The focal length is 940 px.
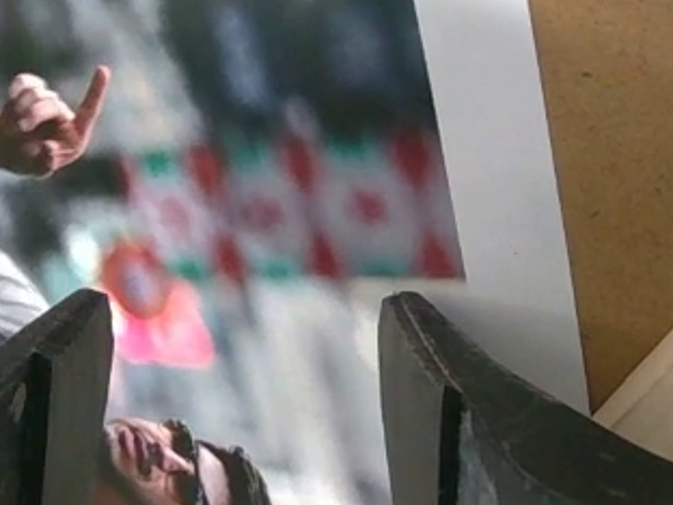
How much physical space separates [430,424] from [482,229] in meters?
0.048

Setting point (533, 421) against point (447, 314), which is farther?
point (447, 314)

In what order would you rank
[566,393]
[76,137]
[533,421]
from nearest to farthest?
[533,421] → [566,393] → [76,137]

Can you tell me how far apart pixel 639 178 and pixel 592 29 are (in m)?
0.021

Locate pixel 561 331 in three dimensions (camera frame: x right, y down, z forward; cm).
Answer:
(3.3, 1.1, 14.1)

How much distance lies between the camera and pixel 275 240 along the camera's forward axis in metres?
0.162

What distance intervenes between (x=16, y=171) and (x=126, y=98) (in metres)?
0.037

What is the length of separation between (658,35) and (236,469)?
0.393ft

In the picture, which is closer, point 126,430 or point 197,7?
point 197,7

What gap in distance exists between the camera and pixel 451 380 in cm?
10.3

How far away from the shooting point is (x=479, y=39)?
0.422 feet

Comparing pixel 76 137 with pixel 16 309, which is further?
pixel 16 309

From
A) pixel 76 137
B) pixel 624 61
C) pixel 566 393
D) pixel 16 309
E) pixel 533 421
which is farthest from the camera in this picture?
pixel 16 309

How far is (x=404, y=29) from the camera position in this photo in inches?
5.24

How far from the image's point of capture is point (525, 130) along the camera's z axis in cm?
13.1

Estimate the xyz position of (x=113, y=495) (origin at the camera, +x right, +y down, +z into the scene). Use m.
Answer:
(-0.052, 0.056, 0.219)

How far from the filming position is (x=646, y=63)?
0.119 meters

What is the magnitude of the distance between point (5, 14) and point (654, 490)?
0.143 metres

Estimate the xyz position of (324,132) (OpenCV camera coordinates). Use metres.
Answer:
(-0.002, -0.019, 0.147)

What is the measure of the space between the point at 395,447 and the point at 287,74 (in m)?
0.059

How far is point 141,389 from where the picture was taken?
19.8 centimetres

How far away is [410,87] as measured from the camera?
13.7cm

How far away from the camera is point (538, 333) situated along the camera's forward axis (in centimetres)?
14.3
